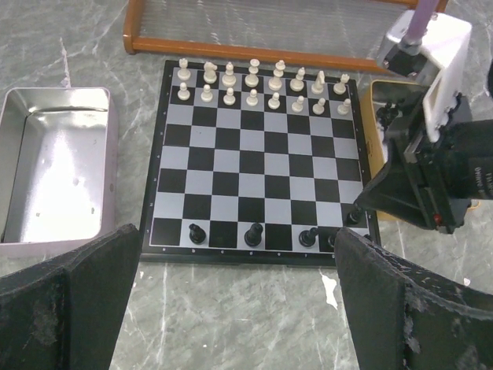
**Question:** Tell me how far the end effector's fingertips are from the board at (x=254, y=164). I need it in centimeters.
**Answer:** 28cm

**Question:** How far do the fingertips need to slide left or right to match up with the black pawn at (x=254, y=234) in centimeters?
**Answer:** Right by 1cm

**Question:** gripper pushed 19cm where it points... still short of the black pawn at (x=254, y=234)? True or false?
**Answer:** False

